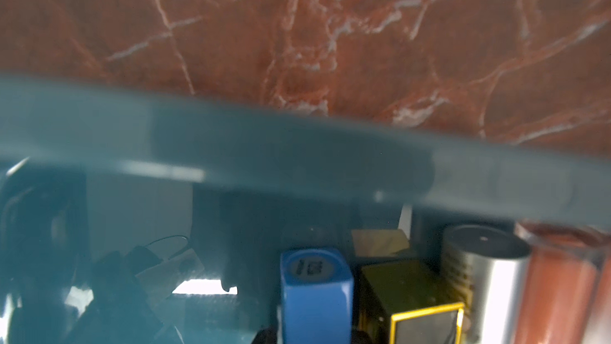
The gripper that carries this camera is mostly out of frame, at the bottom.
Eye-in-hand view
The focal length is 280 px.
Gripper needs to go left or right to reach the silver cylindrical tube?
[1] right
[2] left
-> 1
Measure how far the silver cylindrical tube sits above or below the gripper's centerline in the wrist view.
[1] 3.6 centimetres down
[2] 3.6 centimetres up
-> 2
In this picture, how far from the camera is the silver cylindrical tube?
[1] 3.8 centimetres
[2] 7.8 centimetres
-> 2
